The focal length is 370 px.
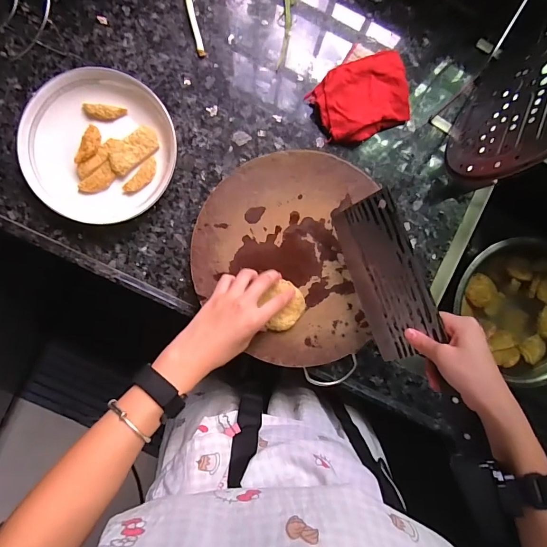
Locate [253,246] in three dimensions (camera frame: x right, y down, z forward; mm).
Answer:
(-27, -36, 500)

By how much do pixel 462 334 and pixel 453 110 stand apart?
352 mm

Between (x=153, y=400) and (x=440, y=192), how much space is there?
1.573 feet

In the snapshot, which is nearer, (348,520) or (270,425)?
(348,520)

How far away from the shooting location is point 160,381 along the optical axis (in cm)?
38.5

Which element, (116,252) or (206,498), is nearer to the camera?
(206,498)

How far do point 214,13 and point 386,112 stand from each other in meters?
0.278

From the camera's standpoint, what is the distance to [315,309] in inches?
19.91

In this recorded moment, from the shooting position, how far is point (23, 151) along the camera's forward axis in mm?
490

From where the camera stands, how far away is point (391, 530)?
0.879ft

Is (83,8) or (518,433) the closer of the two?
(518,433)

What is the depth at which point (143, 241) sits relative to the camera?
53.5cm

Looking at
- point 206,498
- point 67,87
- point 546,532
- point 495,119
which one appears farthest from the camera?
point 67,87

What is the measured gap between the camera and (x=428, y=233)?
1.815 feet

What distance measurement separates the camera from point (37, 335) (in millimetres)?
1202

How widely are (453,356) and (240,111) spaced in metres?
0.419

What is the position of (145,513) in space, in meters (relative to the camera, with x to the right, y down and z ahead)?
(-0.092, 0.173, 0.270)

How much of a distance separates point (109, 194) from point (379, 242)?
0.370 meters

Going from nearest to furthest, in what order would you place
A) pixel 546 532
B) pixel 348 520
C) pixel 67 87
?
1. pixel 348 520
2. pixel 546 532
3. pixel 67 87

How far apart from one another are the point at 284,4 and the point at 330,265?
0.375 meters

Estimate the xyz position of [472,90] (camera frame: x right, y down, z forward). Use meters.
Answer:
(0.287, -0.264, 0.539)

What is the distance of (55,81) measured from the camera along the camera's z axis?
48.7cm

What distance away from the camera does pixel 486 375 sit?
1.156ft
